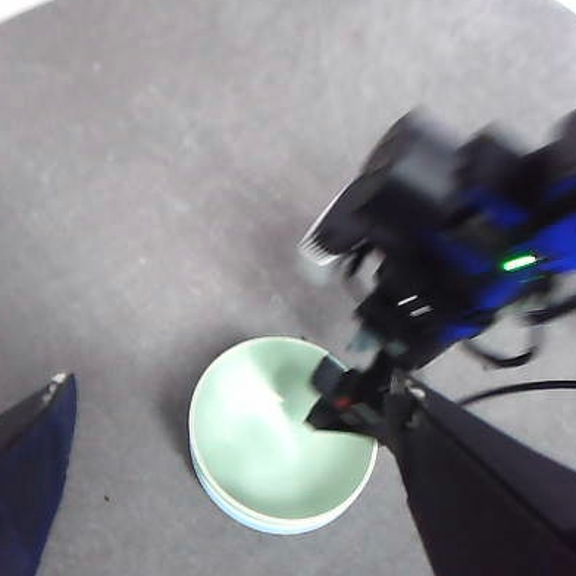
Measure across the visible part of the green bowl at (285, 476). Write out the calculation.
Real size ≈ 14.6 cm
Edges: (227, 350), (322, 525)
Size in the image = √((322 − 227)² + (525 − 350)²) = 199 px
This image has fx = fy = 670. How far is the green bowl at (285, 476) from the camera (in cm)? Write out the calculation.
Distance = focal length × real size / size in the image = 670 × 14.6 / 199 = 49.2 cm
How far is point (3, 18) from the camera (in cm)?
80.8
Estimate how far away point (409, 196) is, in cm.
34.4
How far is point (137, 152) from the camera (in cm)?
71.6
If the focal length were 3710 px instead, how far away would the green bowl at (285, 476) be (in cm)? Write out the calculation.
Distance = focal length × real size / size in the image = 3710 × 14.6 / 199 = 272.2 cm
